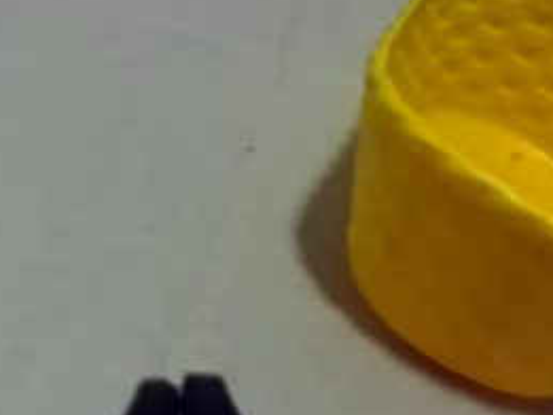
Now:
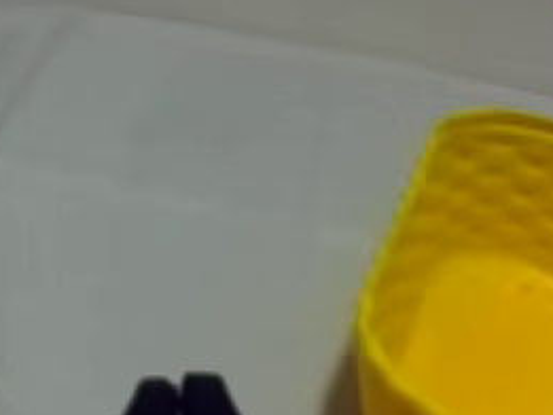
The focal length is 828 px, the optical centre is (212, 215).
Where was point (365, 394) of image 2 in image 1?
[363, 172]
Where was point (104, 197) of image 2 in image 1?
[75, 0]
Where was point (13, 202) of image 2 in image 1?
out of view
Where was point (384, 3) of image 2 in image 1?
out of view
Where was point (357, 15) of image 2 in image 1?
out of view
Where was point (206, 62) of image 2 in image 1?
out of view
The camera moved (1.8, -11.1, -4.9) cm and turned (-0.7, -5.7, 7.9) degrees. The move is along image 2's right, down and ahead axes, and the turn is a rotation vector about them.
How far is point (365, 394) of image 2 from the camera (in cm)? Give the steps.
Same point in image 1: (363, 172)
Lens distortion: too large to triangulate
Depth by eye ≈ 35.8 cm
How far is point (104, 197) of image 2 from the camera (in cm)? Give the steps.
Same point in image 1: (75, 0)
Lens distortion: too large to triangulate
Depth by eye ≈ 51.7 cm
